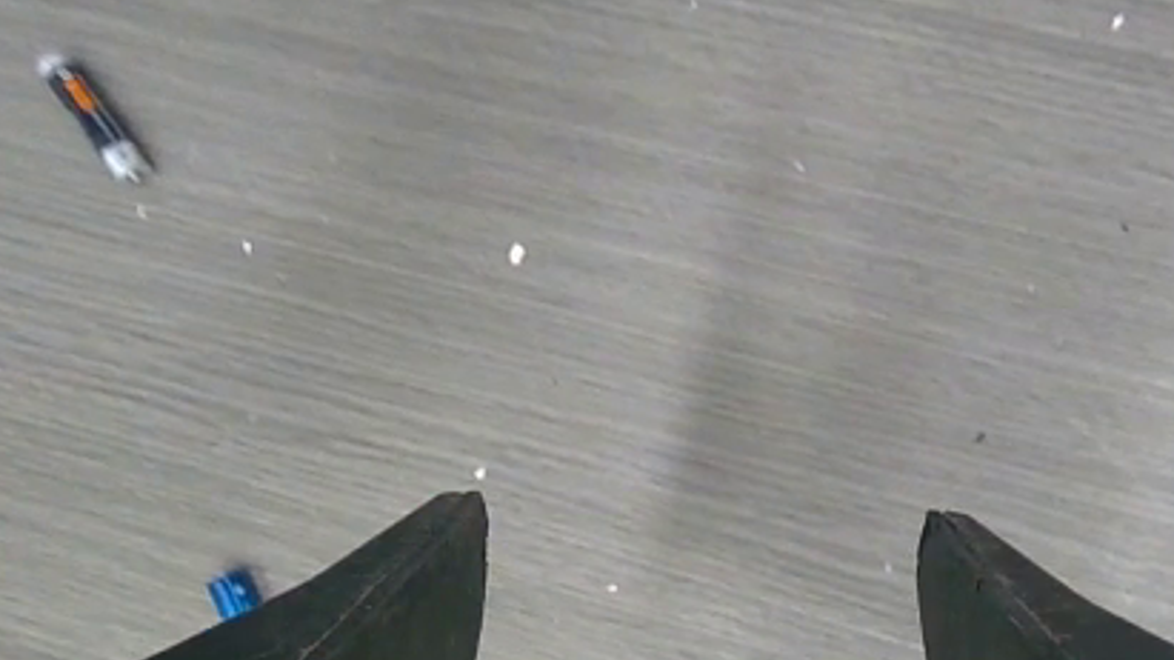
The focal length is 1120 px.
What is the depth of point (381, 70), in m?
0.315
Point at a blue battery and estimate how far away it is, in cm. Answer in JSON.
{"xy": [235, 584], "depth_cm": 31.9}
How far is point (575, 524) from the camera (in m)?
0.313
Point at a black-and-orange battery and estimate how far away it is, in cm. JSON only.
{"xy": [64, 72], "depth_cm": 31.6}
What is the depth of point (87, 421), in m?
0.328
